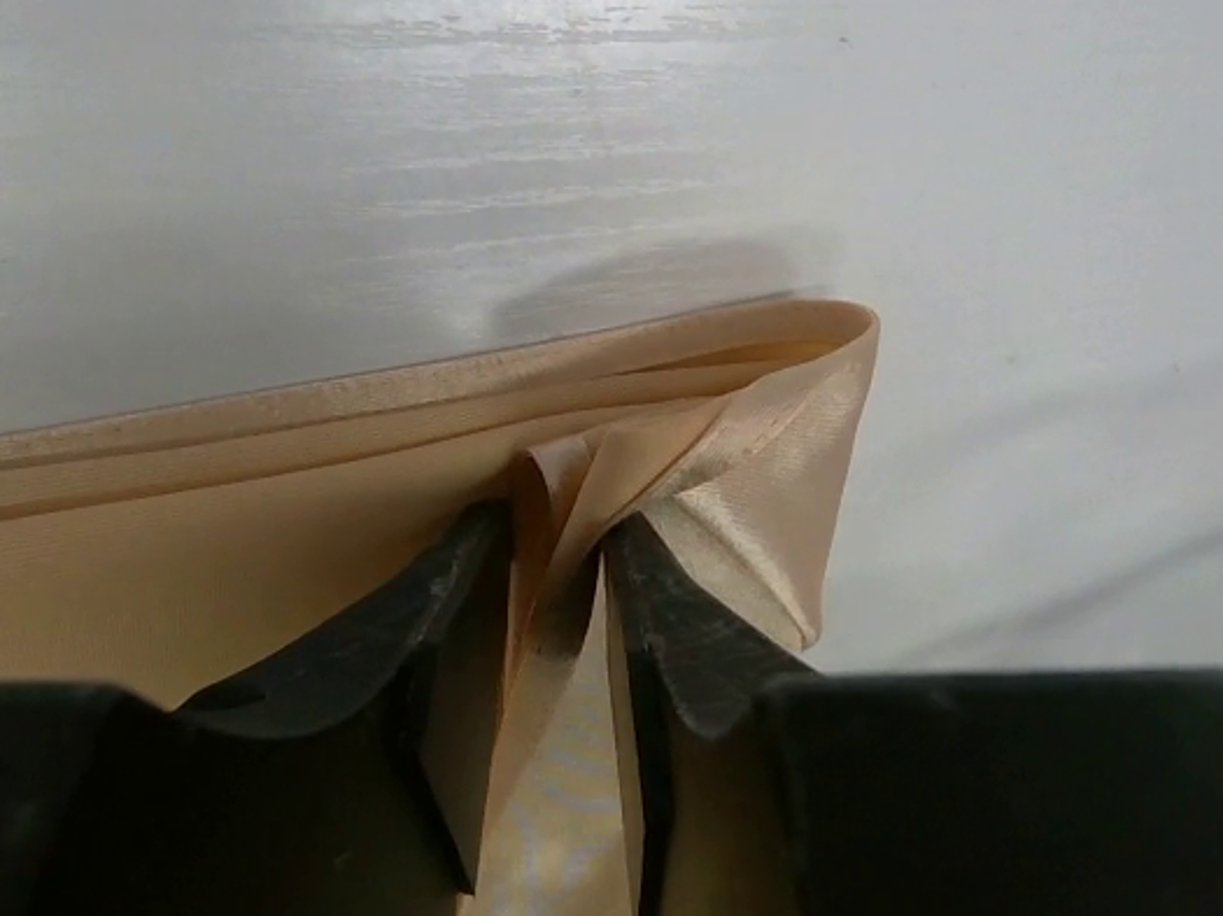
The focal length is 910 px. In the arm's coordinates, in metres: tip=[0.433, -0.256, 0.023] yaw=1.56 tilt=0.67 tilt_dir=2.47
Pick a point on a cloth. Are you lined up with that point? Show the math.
Cloth: at (145, 551)
Where the gripper would land if lowered vertically: (553, 522)
Gap right in the image ≈ -0.060 m
Gap up in the image ≈ 0.006 m, ignoring height (the point only appears below the landing spot because of the viewpoint)
Image right, in the arm's axes = (cos(yaw), sin(yaw)) = (cos(1.56), sin(1.56)) = (0.011, 1.000)
Image up, in the arm's axes = (-sin(yaw), cos(yaw)) = (-1.000, 0.011)
Move = gap right * image right + gap up * image up = -0.060 * (0.011, 1.000) + 0.006 * (-1.000, 0.011) = (-0.007, -0.060) m
Target = tip + move = (0.433, -0.256) + (-0.007, -0.060) = (0.426, -0.316) m
Distance to move = sqrt((-0.007)^2 + (-0.060)^2) = 0.060 m
Lined up (within 0.02 m)? 0.060 >= 0.02, so no
